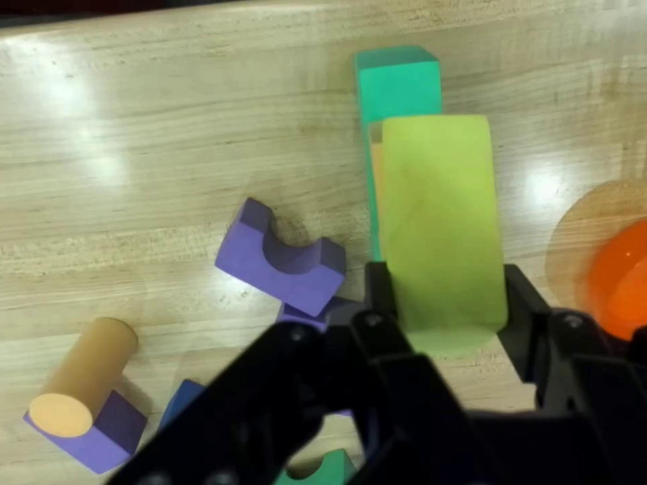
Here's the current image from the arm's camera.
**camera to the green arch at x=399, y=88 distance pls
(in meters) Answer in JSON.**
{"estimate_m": 0.220}

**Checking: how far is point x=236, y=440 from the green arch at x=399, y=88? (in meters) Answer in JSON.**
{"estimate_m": 0.176}

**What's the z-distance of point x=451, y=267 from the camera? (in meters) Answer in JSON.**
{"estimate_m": 0.156}

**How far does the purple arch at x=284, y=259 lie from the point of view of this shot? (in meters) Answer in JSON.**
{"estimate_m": 0.328}

